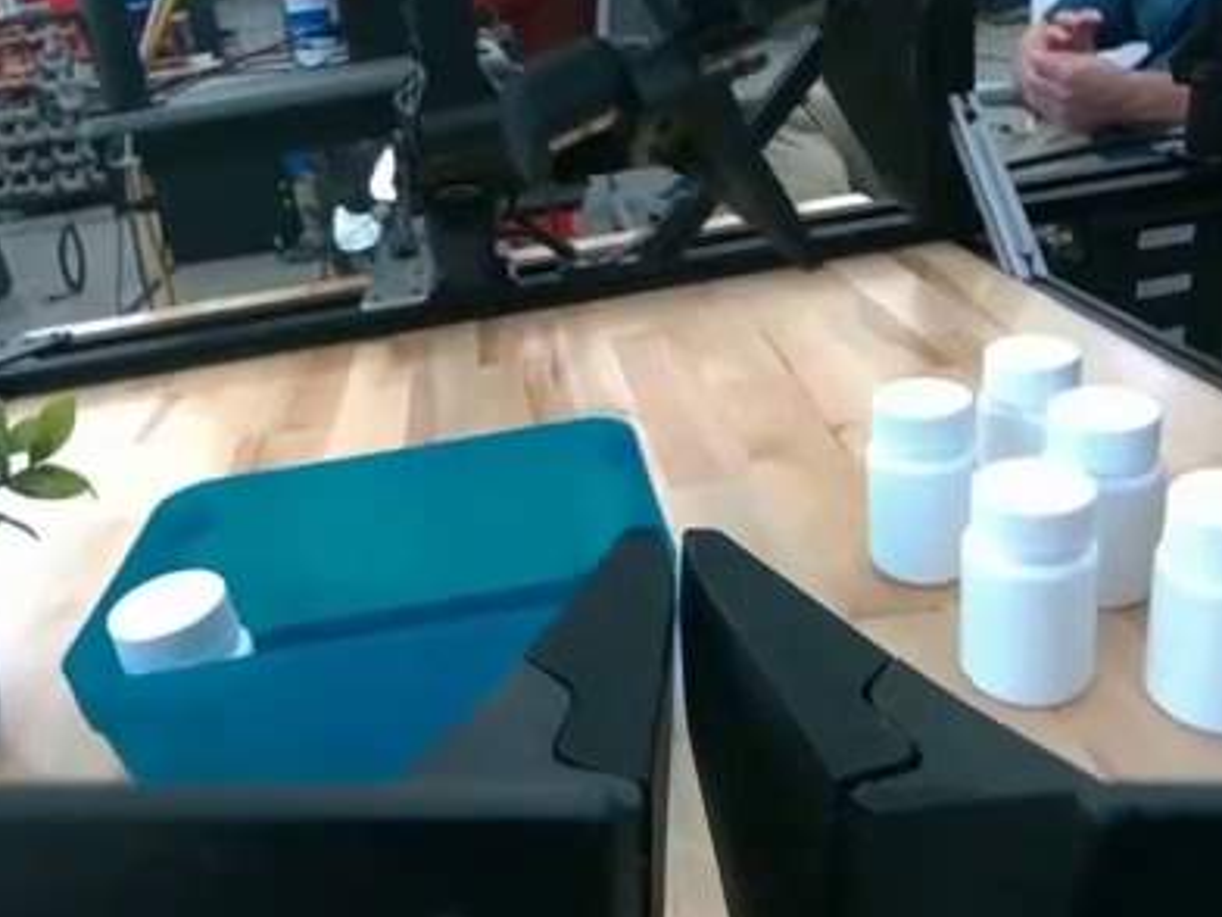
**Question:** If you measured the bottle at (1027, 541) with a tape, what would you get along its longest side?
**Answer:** ~8.0 cm

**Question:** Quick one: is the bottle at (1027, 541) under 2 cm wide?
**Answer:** No

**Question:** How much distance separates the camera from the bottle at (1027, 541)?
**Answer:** ~30.3 cm

